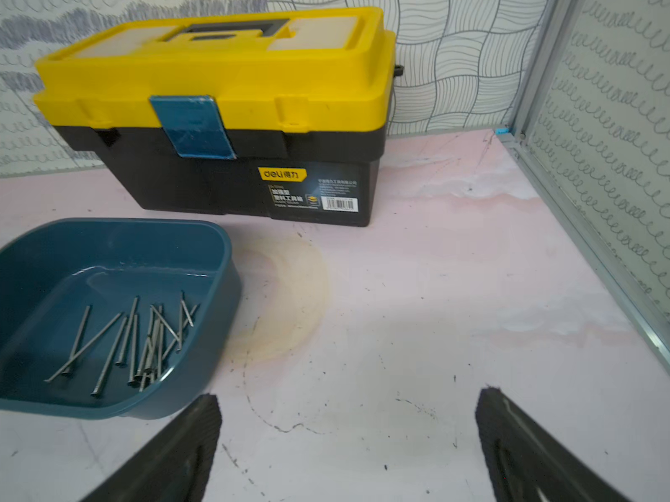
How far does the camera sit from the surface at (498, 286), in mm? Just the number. 279
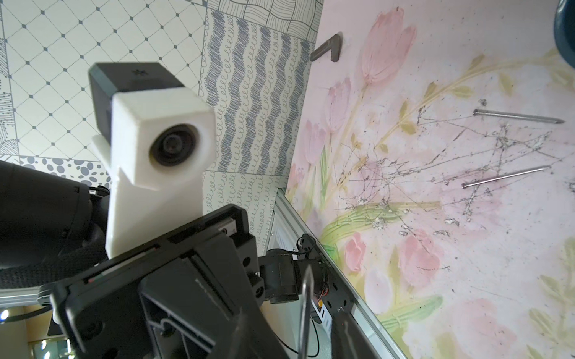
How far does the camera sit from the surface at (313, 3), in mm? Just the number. 638
